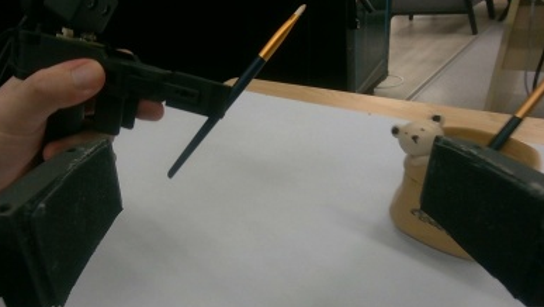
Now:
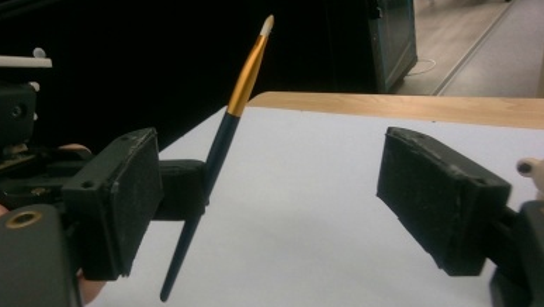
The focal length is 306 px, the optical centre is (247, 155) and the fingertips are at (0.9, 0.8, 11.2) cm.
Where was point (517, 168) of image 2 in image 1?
[391, 131]
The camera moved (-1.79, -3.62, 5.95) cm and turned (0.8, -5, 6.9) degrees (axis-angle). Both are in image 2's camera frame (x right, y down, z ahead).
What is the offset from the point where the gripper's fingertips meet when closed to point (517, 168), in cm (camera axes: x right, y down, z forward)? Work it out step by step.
Match in image 1: (391, 131)
Lens distortion: small
With the camera's turn undone = (391, 131) rotated by (-0.8, 5, -6.9) degrees = (421, 115)
Shift in x = 421 − 517 = -96 px
Pixels from centre = 421 − 247 = 174 px
Depth = (focal length × move right − pixels from centre × move ahead) ÷ shift = (306 × (-1.79) − 174 × 5.95) ÷ (-96) = (-547.74 − 1035.3) ÷ (-96) = -1583.04 ÷ (-96) = 16.5 cm
Right of the camera ≈ 14.7 cm
Down from the camera ≈ 0.7 cm
From the fingertips = (right, down, depth) − fingertips = (14.7, 0.7, 16.5) − (0.9, 0.8, 11.2) = (13.8, -0.1, 5.3) cm
Would closing now pinch that exact spot? no
